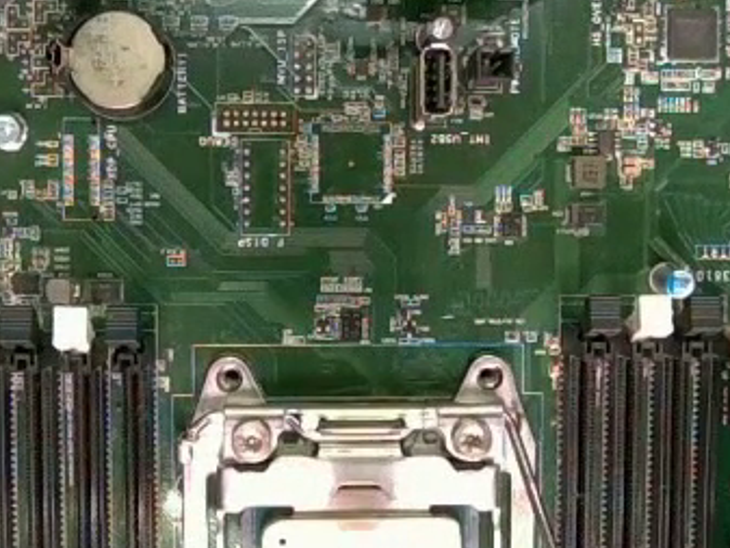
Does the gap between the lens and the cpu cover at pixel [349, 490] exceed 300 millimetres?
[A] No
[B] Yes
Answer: A
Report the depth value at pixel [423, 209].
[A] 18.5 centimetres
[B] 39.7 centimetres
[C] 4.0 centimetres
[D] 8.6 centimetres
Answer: A
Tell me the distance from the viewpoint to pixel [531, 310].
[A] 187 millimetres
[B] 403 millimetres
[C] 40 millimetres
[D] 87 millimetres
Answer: A
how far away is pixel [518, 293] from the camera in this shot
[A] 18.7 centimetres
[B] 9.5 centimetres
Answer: A
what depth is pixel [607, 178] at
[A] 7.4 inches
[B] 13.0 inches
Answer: A
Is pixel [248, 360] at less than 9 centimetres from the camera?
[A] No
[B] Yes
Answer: A
